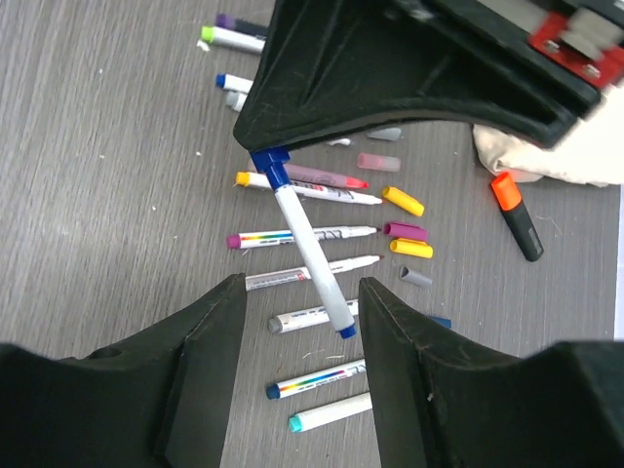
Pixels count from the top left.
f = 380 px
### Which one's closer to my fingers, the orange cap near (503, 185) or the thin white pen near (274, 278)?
thin white pen

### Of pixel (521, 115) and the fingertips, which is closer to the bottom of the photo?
the fingertips

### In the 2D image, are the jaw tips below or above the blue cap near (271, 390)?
above

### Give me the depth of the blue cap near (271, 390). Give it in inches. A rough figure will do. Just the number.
11

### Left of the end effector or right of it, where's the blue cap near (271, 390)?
left

